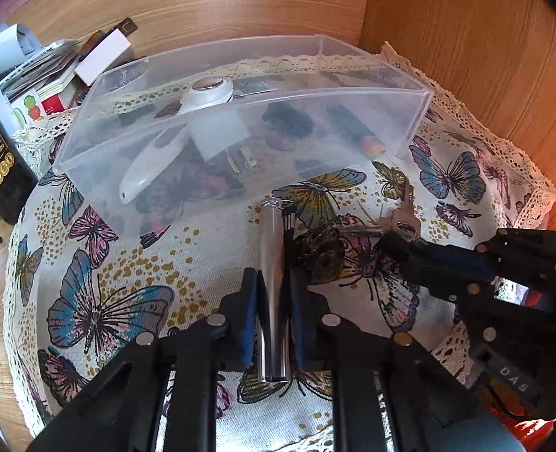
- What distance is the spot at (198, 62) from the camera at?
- 8 in
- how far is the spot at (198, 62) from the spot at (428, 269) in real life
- 11 in
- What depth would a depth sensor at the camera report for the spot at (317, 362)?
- 3 in
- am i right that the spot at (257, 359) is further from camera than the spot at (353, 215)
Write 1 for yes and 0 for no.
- 0
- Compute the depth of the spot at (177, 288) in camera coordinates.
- 5 in
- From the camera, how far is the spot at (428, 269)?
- 4 in
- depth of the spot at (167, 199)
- 5 in
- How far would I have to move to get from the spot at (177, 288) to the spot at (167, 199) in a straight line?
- 2 in
